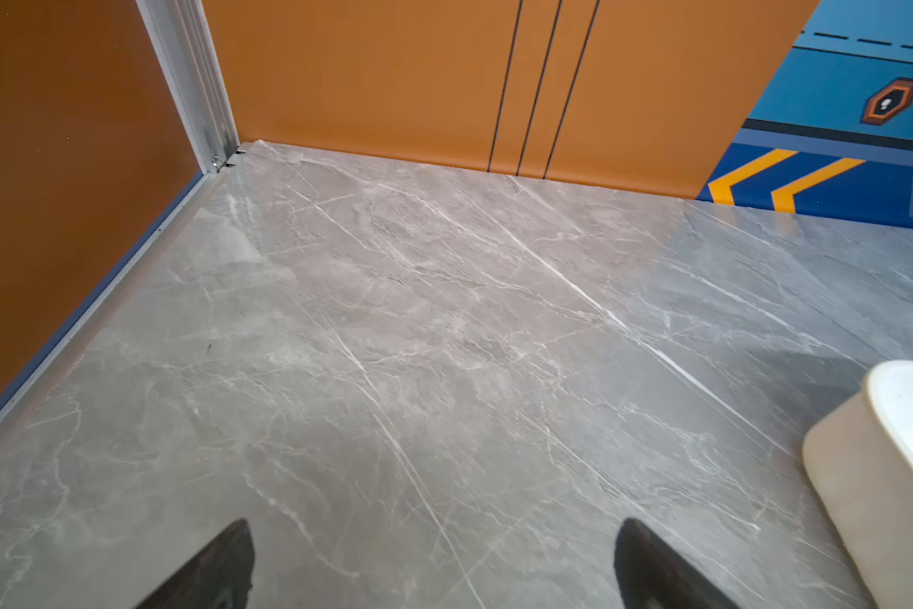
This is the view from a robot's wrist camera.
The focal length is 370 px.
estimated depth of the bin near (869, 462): 7.9 inches
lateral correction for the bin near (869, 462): right
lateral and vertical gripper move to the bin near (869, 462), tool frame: 9.1 inches to the right, then 2.4 inches down
